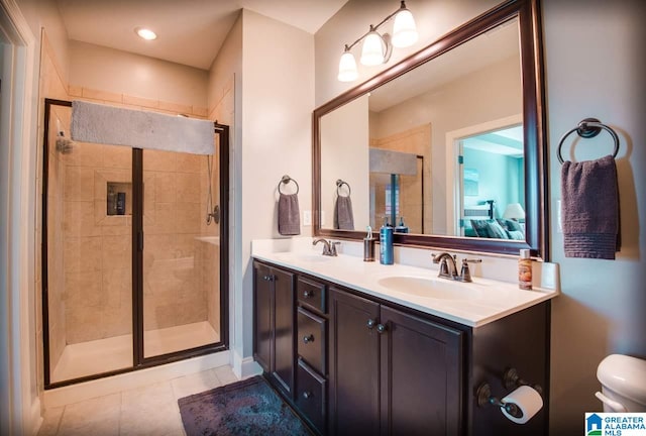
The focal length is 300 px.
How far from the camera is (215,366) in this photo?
7.61ft

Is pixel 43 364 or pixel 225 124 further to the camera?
pixel 225 124

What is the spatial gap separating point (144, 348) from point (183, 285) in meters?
0.67

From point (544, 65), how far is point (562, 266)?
2.51 feet

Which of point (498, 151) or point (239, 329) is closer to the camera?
point (498, 151)

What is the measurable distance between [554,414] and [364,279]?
85cm

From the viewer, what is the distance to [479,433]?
872mm

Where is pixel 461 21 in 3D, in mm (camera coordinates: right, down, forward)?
(661, -935, 1428)

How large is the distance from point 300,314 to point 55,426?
4.94 ft

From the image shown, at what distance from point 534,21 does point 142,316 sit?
283cm

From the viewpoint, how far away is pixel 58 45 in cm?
214

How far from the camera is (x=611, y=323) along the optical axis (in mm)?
992

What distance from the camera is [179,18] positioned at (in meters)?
2.28

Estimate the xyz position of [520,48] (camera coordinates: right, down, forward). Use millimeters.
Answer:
(798, -683, 1212)

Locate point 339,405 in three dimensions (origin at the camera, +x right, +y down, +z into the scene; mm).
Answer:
(74, 827, 1324)

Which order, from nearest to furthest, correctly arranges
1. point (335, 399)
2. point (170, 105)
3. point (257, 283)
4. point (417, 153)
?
point (335, 399)
point (417, 153)
point (257, 283)
point (170, 105)

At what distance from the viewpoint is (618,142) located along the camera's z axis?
966 millimetres

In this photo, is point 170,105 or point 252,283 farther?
point 170,105

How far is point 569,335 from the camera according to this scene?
1.08 m

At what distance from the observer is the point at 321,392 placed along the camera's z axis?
1435 mm

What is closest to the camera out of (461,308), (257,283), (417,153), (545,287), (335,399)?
(461,308)

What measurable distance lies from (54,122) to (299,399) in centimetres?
234

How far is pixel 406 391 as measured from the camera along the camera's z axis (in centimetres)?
102
